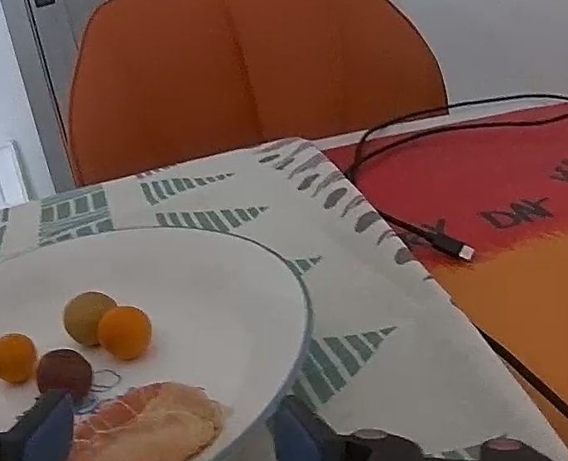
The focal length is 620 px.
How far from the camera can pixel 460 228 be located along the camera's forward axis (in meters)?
0.367

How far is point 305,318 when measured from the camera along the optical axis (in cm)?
22.4

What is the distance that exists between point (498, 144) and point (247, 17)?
42.0cm

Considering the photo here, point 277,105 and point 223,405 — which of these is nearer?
point 223,405

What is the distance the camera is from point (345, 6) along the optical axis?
30.16 inches

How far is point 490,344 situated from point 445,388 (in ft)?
0.132

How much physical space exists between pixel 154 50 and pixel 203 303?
1.724ft

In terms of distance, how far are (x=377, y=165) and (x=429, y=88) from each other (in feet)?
1.019

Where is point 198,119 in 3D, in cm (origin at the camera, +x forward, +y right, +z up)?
(74.7, -10.3, 13.7)

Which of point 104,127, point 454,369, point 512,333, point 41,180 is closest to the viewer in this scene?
point 454,369

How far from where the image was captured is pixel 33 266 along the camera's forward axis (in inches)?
12.14

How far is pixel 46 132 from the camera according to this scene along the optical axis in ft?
5.221

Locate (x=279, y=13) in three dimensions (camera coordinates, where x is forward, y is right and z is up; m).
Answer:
(0.776, 0.001, 0.282)

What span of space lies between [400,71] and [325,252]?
46.9 centimetres

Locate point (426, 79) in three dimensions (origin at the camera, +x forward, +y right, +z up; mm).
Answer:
(739, 181, 185)

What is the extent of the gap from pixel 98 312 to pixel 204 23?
1.872 feet

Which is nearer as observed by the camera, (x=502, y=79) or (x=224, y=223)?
(x=224, y=223)

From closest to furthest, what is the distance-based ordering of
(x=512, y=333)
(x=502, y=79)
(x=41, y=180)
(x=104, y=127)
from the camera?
(x=512, y=333) → (x=104, y=127) → (x=502, y=79) → (x=41, y=180)

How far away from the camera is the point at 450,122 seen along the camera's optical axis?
1.849ft

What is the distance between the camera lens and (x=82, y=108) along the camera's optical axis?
67.3 centimetres

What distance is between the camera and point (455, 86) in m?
1.188

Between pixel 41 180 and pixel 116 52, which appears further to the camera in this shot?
pixel 41 180

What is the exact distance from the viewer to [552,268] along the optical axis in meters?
0.313
